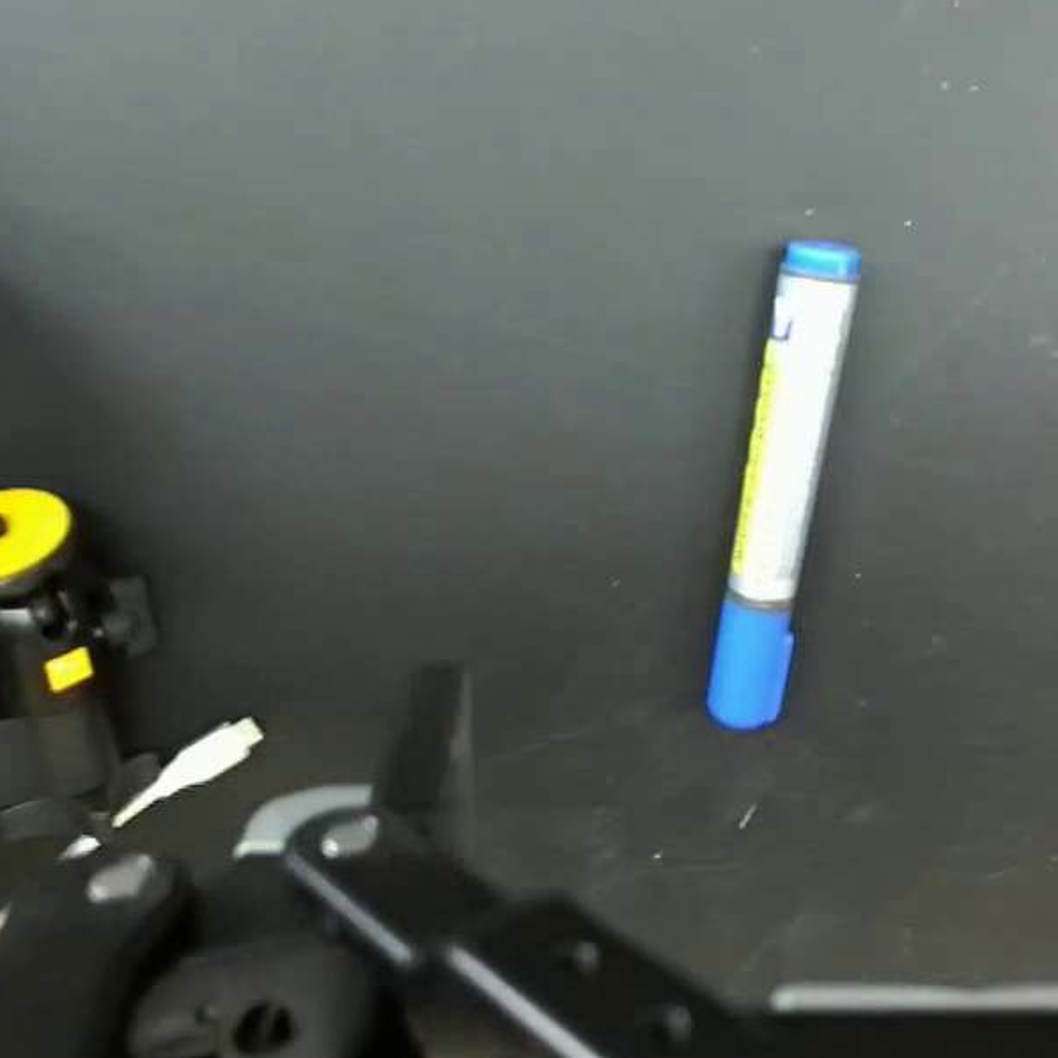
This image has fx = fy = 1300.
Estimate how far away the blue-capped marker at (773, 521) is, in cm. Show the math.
Real span ≈ 12.9 cm
Endpoints: (736, 729), (824, 244)
Span in the image = sqrt((824 - 736)^2 + (729 - 244)^2) = 493 px
Depth = focal length * real span / span in the image = 1300 * 12.9 / 493 = 34.0 cm
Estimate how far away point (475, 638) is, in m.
0.362
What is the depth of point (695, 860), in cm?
38.6
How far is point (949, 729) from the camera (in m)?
0.367
